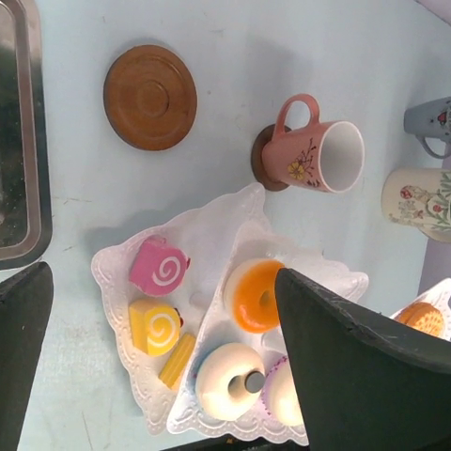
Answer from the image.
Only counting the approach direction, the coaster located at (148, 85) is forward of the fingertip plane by 12 inches.
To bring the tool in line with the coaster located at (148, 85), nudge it left.
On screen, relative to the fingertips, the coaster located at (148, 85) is higher.
